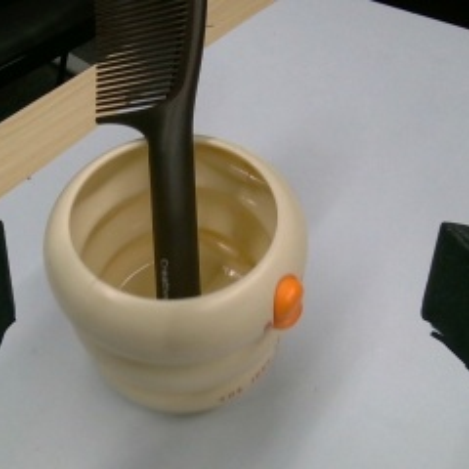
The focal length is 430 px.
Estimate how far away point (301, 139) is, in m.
0.325
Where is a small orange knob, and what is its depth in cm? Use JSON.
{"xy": [286, 299], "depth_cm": 14.4}
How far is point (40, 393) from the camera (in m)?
0.215
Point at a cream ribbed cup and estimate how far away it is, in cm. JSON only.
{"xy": [174, 331], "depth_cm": 13.8}
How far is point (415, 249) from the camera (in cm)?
26.4
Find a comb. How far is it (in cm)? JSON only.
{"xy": [159, 116], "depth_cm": 16.0}
